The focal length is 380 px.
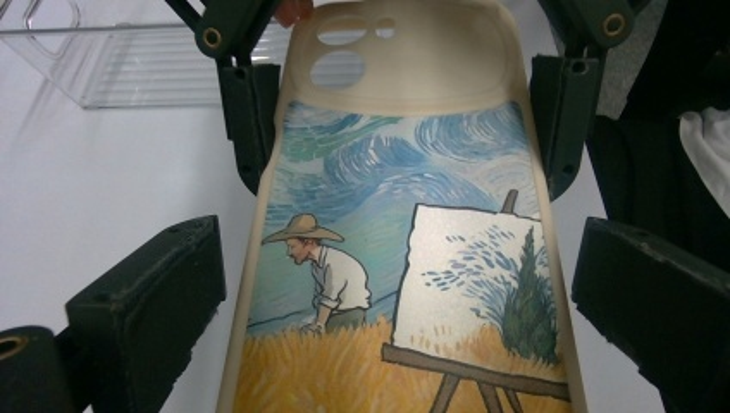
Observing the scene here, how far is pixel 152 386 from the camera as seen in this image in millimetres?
64

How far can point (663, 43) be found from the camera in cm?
38.6

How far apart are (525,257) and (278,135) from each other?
0.07 m

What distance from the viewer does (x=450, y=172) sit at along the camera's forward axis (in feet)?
0.32

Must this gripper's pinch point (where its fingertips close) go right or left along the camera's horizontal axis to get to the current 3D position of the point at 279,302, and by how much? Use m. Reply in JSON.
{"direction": "left", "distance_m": 0.029}

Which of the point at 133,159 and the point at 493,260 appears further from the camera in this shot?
the point at 133,159

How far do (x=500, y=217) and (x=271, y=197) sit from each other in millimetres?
58

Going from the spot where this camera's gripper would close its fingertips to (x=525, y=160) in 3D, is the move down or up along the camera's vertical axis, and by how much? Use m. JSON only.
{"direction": "up", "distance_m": 0.020}

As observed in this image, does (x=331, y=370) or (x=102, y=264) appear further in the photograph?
(x=102, y=264)

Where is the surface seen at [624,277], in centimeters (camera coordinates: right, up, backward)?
(5.1, -1.4, -7.4)

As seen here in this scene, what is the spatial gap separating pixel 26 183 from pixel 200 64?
154 millimetres

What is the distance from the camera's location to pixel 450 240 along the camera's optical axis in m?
0.09

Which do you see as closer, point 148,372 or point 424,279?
point 148,372

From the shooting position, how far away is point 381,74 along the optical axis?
0.12 m

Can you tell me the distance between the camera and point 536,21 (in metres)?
0.31

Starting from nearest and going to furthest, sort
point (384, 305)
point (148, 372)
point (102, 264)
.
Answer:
point (148, 372) < point (384, 305) < point (102, 264)

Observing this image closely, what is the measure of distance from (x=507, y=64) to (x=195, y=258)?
99 millimetres

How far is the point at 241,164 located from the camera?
0.10 meters

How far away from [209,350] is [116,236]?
105 millimetres

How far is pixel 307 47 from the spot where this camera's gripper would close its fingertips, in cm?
6.6

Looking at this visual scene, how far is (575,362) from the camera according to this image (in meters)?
0.08

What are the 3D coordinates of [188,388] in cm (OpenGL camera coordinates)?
(-10.0, -10.3, -21.0)

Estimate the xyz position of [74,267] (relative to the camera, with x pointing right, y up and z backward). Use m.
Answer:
(-0.190, -0.040, -0.242)

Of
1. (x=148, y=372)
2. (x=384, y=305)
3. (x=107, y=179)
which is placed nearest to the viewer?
(x=148, y=372)

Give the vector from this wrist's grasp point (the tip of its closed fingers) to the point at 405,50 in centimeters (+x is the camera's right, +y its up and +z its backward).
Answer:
(0.3, 5.7, -0.6)

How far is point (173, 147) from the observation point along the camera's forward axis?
0.28 meters

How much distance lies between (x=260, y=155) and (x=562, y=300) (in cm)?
8.3
